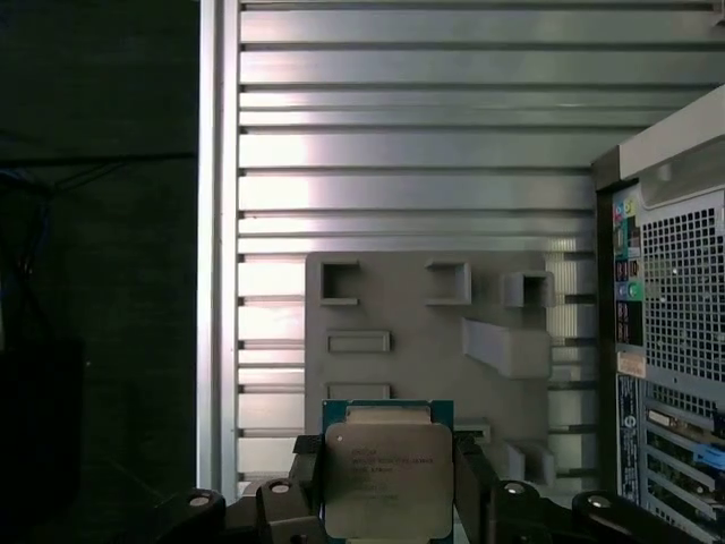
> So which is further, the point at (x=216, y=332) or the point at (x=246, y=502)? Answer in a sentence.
Seen from the camera, of the point at (x=216, y=332) and the point at (x=246, y=502) the further one is the point at (x=216, y=332).
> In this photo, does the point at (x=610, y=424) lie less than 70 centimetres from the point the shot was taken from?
yes
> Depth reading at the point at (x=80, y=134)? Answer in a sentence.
In camera coordinates, the point at (x=80, y=134) has a depth of 128.2 centimetres.
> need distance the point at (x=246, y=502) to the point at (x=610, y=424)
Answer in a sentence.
Measured in 3D, the distance from the point at (x=246, y=502) to the point at (x=610, y=424) is 38.6 centimetres.
